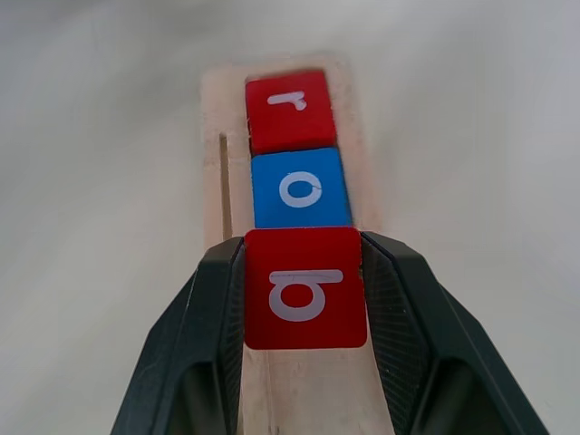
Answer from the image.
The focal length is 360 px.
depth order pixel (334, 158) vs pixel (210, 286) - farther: pixel (334, 158)
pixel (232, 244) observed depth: 94 mm
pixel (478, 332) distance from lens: 62 mm
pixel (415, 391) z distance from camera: 62 mm
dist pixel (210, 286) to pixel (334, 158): 70 mm
